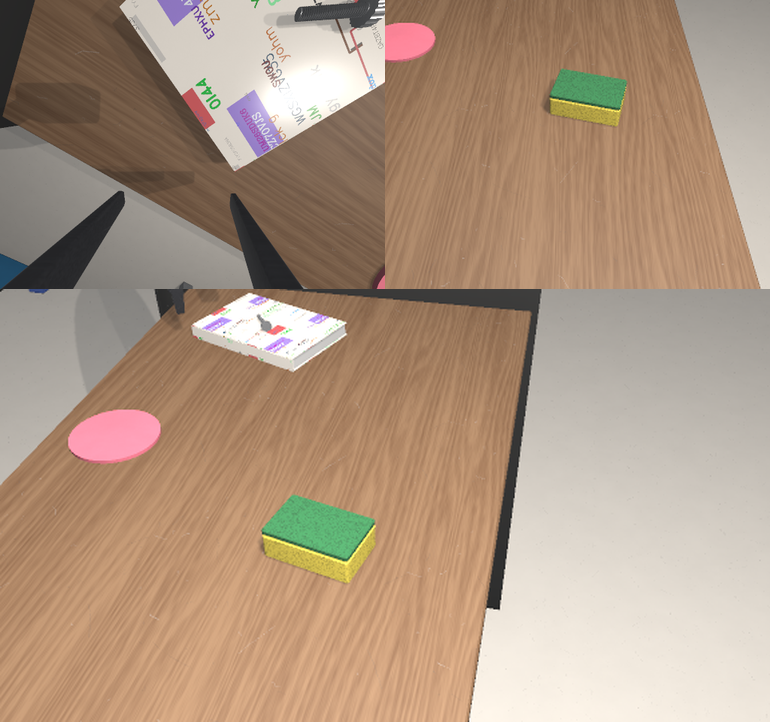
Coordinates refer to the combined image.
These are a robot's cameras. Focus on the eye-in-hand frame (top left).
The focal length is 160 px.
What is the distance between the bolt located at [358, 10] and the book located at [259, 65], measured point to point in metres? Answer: 0.047
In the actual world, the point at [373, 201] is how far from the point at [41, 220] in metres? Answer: 1.445
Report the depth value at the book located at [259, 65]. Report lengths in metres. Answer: 0.091
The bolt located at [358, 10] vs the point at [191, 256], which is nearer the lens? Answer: bolt located at [358, 10]
